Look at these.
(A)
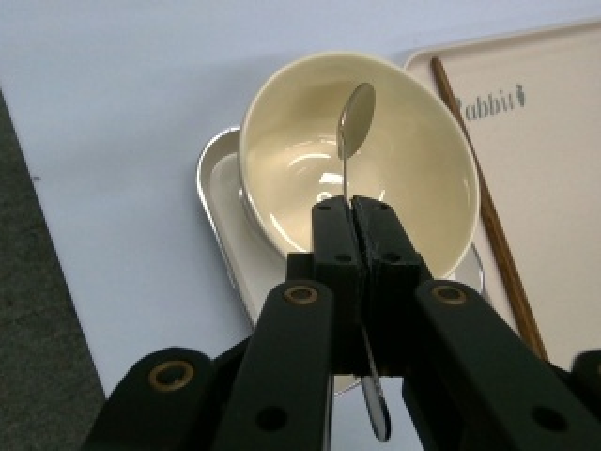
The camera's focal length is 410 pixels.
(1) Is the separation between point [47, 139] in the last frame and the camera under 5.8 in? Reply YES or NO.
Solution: NO
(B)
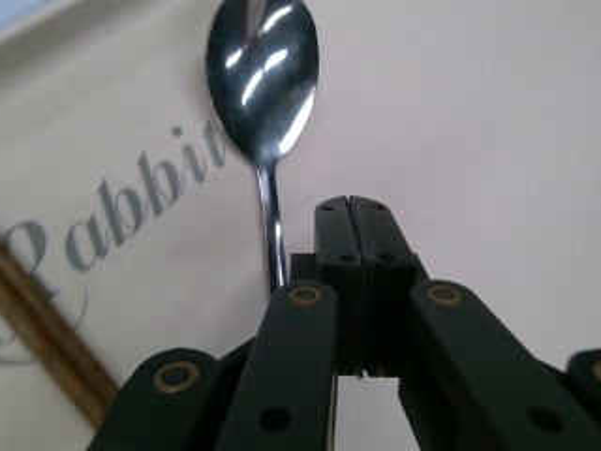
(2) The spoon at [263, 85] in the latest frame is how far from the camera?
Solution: 4.8 in
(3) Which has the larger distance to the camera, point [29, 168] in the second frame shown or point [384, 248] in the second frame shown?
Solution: point [29, 168] in the second frame shown
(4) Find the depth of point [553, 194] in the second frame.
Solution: 7.1 in
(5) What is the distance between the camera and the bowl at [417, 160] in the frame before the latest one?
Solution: 9.1 in
